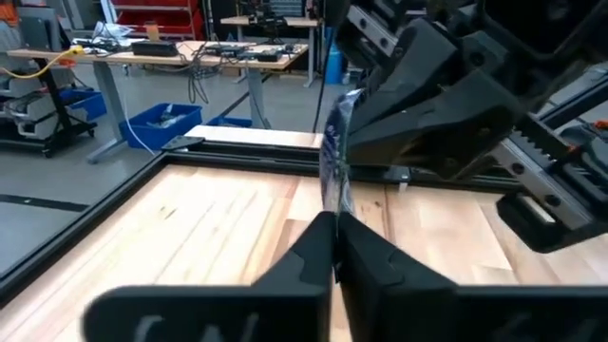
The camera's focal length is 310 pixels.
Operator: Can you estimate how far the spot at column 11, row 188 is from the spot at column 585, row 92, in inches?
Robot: Estimated: 107.7 inches.
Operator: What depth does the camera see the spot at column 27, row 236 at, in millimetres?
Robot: Somewhere near 1573 millimetres.
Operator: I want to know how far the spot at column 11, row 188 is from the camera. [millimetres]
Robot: I'd estimate 1945 millimetres.
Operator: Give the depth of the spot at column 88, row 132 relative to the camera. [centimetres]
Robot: Depth: 265.3 centimetres.
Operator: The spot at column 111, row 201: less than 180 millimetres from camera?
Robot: Nope
